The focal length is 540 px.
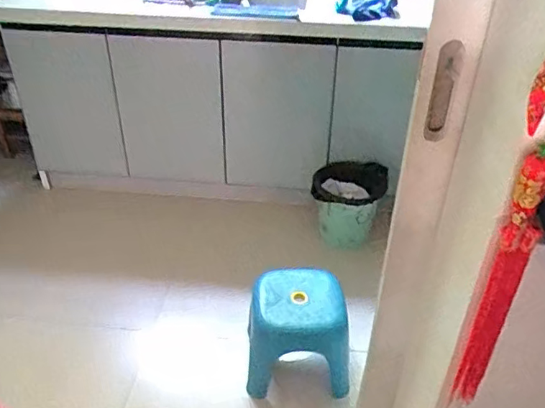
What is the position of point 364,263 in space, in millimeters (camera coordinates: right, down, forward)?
(326, 212, 1894)

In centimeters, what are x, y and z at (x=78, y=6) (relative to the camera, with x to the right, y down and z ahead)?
(-62.5, -63.9, 173.2)

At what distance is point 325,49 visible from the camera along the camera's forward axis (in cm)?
165.1

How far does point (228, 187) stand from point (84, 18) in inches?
32.02

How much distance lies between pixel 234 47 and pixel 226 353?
99.0 centimetres

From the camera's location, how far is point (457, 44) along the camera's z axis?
0.783m

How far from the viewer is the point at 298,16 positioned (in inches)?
62.96

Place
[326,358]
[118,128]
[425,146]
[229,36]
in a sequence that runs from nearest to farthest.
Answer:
[425,146], [326,358], [229,36], [118,128]

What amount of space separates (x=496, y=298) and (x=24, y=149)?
2127mm

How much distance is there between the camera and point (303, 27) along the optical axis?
1626 millimetres

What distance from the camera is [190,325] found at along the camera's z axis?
1.786 m

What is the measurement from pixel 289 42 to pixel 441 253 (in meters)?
0.883

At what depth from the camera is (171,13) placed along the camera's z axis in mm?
1607

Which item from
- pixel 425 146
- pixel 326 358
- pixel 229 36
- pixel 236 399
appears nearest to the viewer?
pixel 425 146

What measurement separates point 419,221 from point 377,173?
869 mm

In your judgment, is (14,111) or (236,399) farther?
(14,111)

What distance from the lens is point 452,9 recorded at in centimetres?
76.8

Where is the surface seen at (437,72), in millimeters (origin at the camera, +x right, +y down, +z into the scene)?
(249, -198, 812)

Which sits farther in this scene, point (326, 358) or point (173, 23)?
point (173, 23)

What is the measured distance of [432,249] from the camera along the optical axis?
3.410 ft

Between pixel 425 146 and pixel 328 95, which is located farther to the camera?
pixel 328 95

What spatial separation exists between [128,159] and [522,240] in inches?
68.50

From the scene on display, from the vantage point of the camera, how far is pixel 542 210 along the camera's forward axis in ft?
2.022
